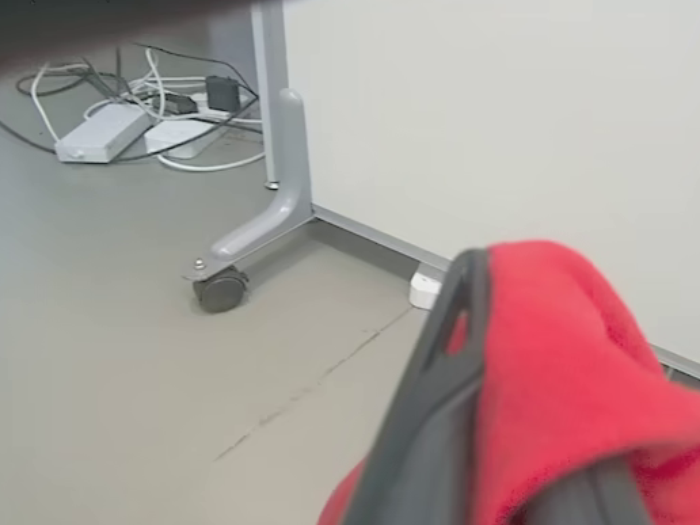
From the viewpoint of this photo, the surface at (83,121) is 1.40 meters away.
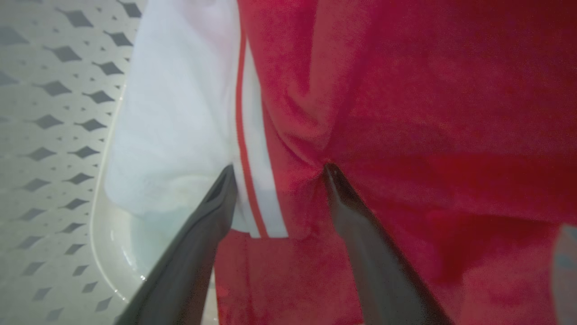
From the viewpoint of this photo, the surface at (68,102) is 0.09 meters away.
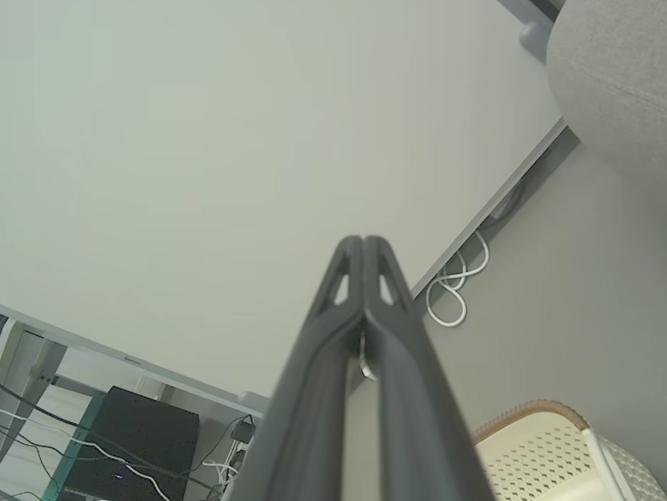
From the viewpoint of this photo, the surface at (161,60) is 0.65 meters away.
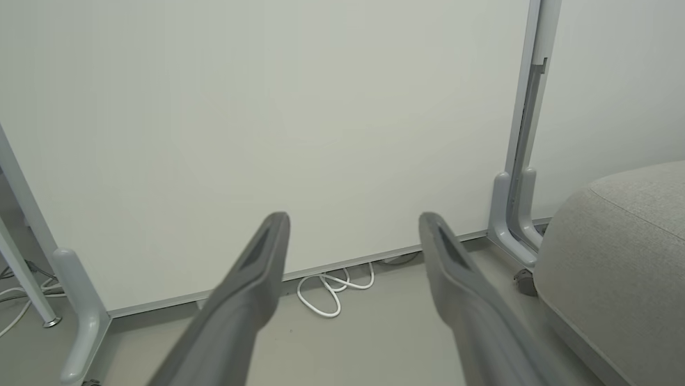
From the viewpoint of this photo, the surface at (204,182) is 0.66 meters away.
